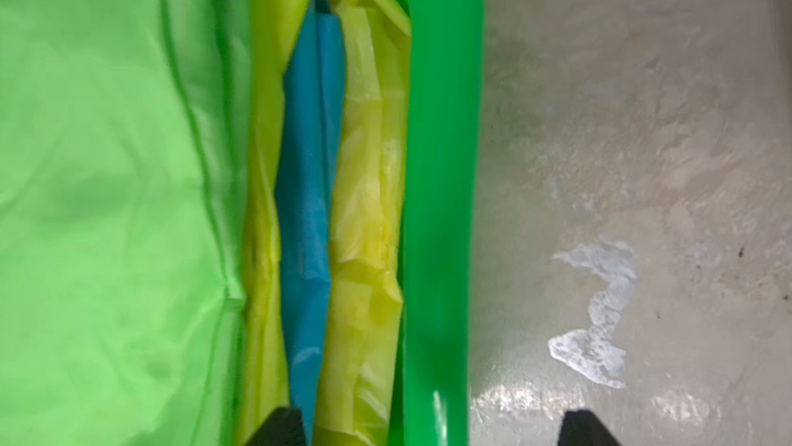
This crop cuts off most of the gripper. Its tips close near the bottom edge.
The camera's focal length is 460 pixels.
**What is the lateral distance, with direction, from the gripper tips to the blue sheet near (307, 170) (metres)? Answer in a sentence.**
Measured sideways from the fingers, the position of the blue sheet near (307, 170) is 0.05m to the left.

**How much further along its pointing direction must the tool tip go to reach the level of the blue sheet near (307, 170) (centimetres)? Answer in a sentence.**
Along the gripper's pointing direction, the blue sheet near (307, 170) lies ahead of the fingertips by 9cm.

